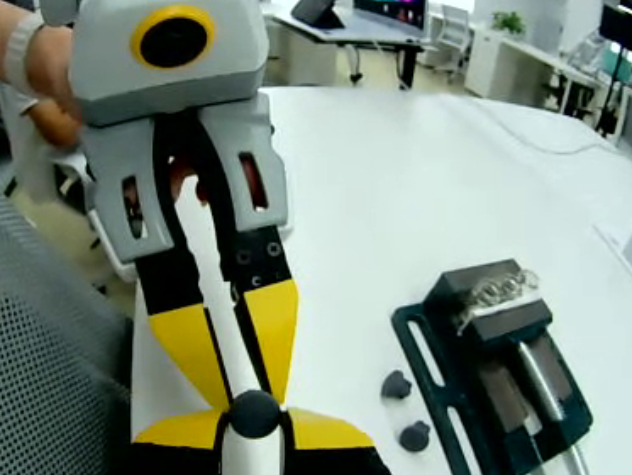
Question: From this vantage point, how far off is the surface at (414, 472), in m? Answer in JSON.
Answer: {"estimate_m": 0.17}

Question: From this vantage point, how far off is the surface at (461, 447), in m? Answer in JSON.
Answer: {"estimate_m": 0.19}

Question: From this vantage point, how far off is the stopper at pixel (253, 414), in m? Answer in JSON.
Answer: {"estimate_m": 0.11}

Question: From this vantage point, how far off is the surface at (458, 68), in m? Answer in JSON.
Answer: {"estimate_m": 3.84}

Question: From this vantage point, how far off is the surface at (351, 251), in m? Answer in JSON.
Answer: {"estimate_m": 0.31}

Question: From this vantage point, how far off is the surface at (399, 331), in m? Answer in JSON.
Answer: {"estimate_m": 0.25}

